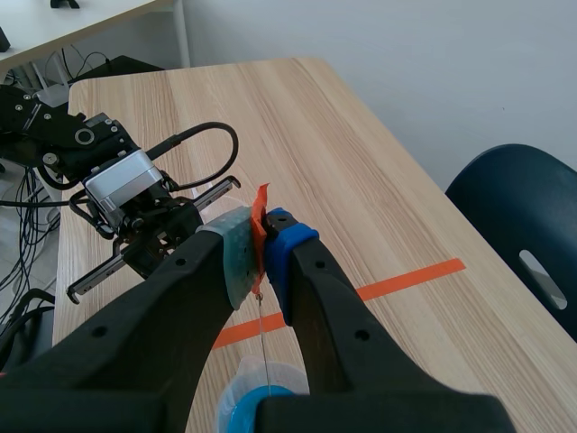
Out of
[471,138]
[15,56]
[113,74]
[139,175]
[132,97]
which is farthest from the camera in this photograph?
[113,74]

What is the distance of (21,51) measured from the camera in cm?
83.6

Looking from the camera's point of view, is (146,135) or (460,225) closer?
(460,225)

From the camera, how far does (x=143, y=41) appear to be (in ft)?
4.431

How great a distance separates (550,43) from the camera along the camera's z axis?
765mm

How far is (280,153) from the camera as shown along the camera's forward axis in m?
0.647

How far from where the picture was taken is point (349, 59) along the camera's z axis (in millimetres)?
1051

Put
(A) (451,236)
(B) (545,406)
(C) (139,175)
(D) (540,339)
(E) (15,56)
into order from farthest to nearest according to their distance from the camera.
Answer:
(E) (15,56)
(A) (451,236)
(D) (540,339)
(B) (545,406)
(C) (139,175)

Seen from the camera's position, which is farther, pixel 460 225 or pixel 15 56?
pixel 15 56

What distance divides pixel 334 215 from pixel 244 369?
10.48 inches

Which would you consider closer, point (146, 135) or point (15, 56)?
point (146, 135)

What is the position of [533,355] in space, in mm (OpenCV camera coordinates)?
(294, 174, 428)

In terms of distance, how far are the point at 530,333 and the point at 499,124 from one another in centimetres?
66.2

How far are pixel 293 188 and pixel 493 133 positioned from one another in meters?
0.674

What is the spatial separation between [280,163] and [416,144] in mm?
640

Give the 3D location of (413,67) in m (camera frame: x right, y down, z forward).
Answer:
(0.327, -0.405, 0.963)

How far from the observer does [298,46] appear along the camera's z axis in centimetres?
111.0

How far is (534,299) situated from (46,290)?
136.8 cm

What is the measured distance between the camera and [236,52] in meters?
1.252

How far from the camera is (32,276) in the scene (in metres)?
1.210

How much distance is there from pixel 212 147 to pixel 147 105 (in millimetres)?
199

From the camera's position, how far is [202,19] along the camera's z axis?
1.232 m

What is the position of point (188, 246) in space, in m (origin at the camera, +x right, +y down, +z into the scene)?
(-0.029, 0.009, 0.097)
